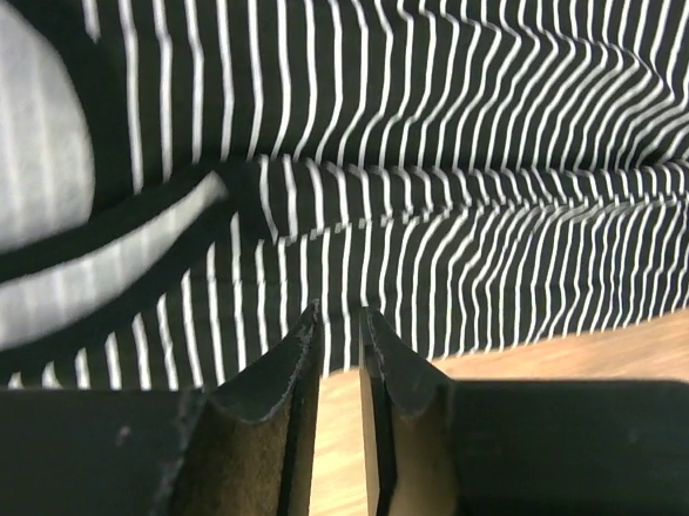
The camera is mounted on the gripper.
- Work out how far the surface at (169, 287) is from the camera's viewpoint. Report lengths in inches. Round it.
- 7 in
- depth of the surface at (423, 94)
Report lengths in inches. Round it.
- 7 in
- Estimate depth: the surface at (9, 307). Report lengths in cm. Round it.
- 16 cm
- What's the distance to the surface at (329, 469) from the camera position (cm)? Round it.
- 26 cm
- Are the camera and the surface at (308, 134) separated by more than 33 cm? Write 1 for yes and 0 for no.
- 0
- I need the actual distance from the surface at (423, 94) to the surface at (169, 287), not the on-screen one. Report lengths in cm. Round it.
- 13 cm
